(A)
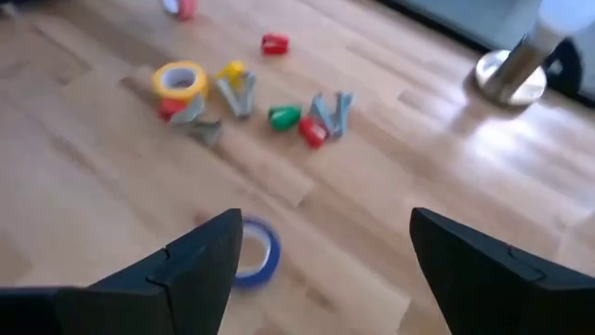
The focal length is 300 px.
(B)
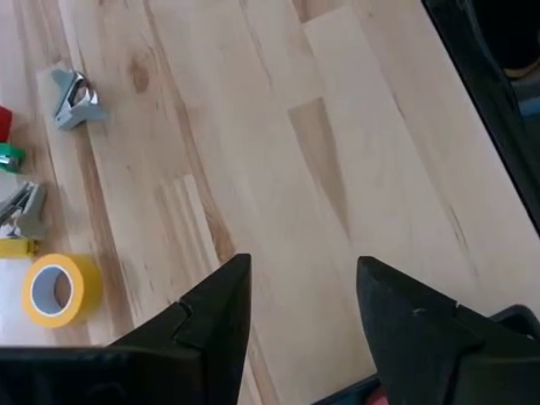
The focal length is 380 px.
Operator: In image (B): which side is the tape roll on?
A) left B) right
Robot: A
